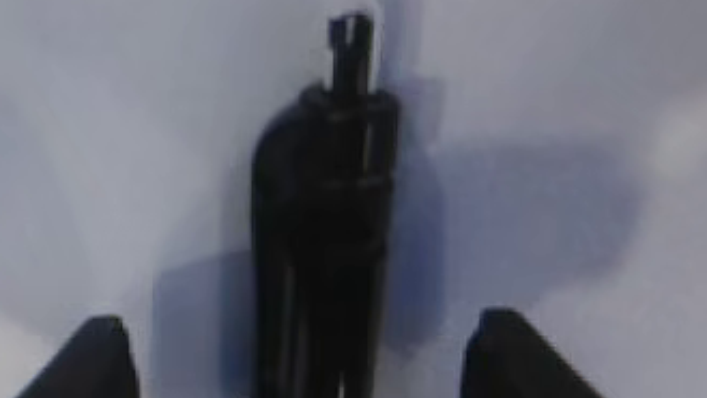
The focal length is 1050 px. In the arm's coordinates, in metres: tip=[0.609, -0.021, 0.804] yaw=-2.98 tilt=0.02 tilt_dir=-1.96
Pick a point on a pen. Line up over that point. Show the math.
Pen: pixel (321, 295)
Going straight down, the gripper lands at: (293, 344)
Offset right in the image: about 0.003 m
Offset up in the image: about 0.007 m
Image right, in the arm's axes = (cos(yaw), sin(yaw)) = (cos(-2.98), sin(-2.98)) = (-0.987, -0.161)
Image up, in the arm's axes = (-sin(yaw), cos(yaw)) = (0.161, -0.987)
Move = offset right * image right + offset up * image up = 0.003 * (-0.987, -0.161) + 0.007 * (0.161, -0.987) = (-0.002, -0.007) m
New position = tip + move = (0.609, -0.021) + (-0.002, -0.007) = (0.607, -0.028) m
Distance to move = sqrt((-0.002)^2 + (-0.007)^2) = 0.007 m
Lined up before moving (within 0.02 m)? 0.007 < 0.02, so yes
